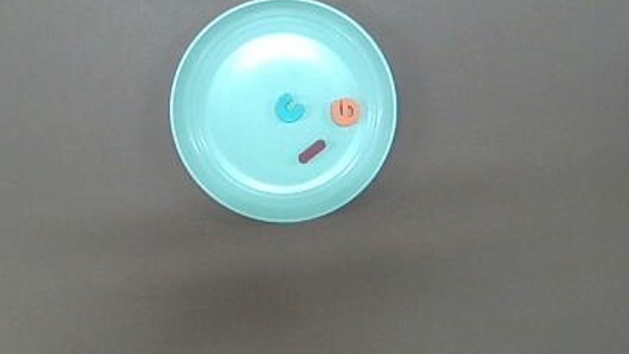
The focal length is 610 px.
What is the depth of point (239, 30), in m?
0.540
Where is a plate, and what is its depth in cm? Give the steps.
Pixel: (283, 96)
Edges: (170, 109), (397, 109)
Size in pixels = 397 − 170 = 227 px
Physical size ≈ 19.7 cm
Distance from the camera = focal length × physical size / size in pixels = 610 × 19.7 / 227 = 52.9 cm
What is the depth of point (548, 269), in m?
0.571
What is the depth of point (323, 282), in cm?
57.5
